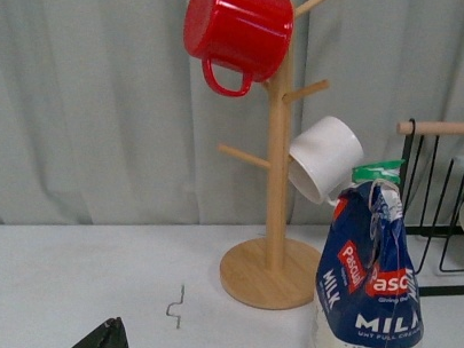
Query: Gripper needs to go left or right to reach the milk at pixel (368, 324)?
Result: I'm going with right.
